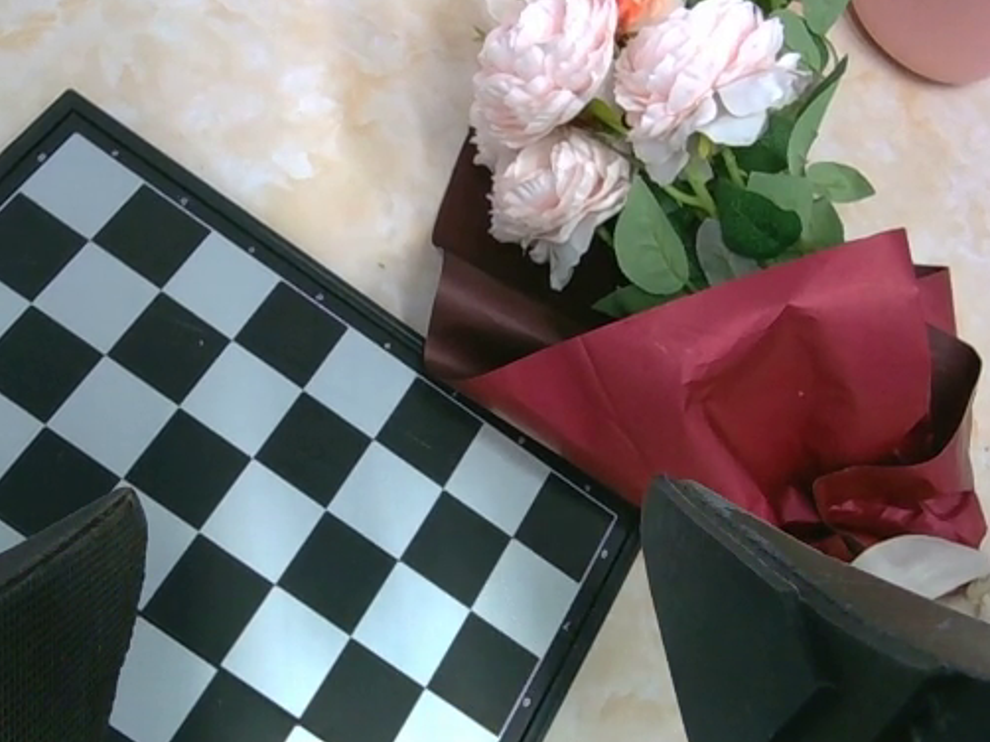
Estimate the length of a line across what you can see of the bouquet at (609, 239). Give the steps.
True span ≈ 19.4 cm
Edges: (434, 239), (906, 239)
Apparent span = 906 − 434 = 472 px
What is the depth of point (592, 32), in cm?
32.1
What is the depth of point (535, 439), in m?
0.373
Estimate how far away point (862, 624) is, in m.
0.085
